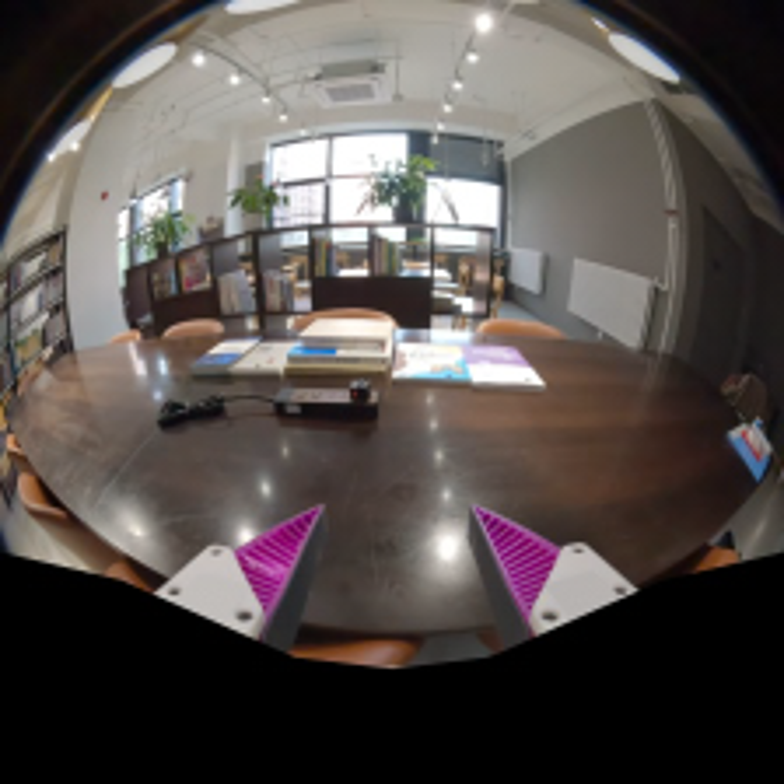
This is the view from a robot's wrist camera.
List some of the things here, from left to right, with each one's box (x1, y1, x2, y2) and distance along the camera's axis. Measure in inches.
orange chair: [161, 318, 224, 340], 48.7 in
blue and white book: [192, 336, 259, 374], 32.0 in
green potted plant: [231, 175, 290, 228], 70.2 in
black power strip: [273, 388, 378, 420], 23.7 in
stack of books: [287, 318, 396, 374], 31.4 in
blue and white book: [287, 340, 392, 364], 30.6 in
green potted plant: [357, 154, 438, 224], 65.0 in
blue and white book: [392, 343, 472, 385], 32.7 in
purple and white book: [462, 346, 546, 392], 32.2 in
orange chair: [476, 318, 567, 340], 46.9 in
white radiator: [508, 248, 546, 294], 188.4 in
white radiator: [567, 259, 654, 350], 94.3 in

